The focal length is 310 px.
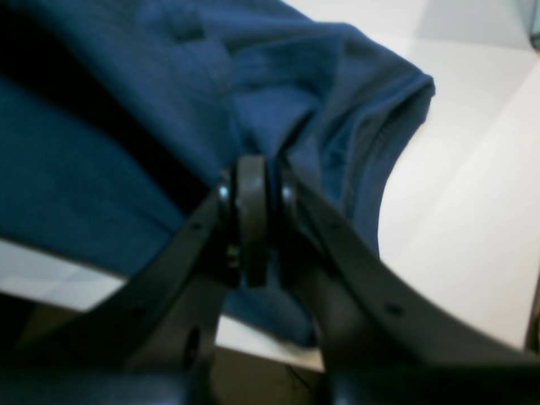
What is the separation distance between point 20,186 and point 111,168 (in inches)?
1.80

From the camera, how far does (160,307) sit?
0.190 ft

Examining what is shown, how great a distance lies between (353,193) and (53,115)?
0.190 meters

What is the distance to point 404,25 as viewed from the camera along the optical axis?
0.254 metres

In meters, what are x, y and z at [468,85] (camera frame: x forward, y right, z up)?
(0.280, 0.180, 0.106)

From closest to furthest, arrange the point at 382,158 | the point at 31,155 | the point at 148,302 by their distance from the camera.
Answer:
the point at 148,302 → the point at 31,155 → the point at 382,158

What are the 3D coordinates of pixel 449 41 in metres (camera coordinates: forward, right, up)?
(0.272, 0.159, 0.142)

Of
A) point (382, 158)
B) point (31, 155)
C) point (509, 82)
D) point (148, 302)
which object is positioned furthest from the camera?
point (509, 82)

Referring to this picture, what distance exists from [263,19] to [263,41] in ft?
0.043

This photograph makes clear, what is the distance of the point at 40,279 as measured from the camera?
166 millimetres

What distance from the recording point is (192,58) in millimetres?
173

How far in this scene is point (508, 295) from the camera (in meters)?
0.297

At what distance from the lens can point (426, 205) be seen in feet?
0.858

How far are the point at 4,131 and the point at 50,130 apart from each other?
21mm

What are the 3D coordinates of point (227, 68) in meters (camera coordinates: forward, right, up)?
(0.180, -0.025, 0.078)

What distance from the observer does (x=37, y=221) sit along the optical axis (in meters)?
0.165

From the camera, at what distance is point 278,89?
188 millimetres

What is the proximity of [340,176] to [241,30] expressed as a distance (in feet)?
0.347

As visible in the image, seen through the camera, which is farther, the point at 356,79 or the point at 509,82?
the point at 509,82

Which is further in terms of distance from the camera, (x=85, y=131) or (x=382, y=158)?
(x=382, y=158)

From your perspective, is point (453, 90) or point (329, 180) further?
point (453, 90)

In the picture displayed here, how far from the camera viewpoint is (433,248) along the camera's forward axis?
264 mm

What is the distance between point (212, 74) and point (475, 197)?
9.97 inches
